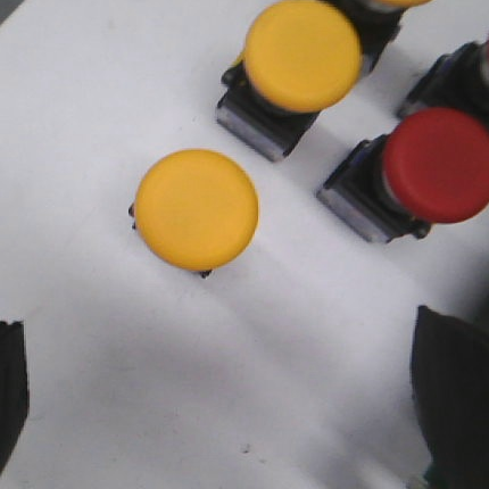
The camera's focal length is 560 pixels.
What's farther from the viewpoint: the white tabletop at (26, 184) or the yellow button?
the white tabletop

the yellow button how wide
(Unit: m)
around 0.038 m

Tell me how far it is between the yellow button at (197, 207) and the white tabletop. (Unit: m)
around 0.104 m

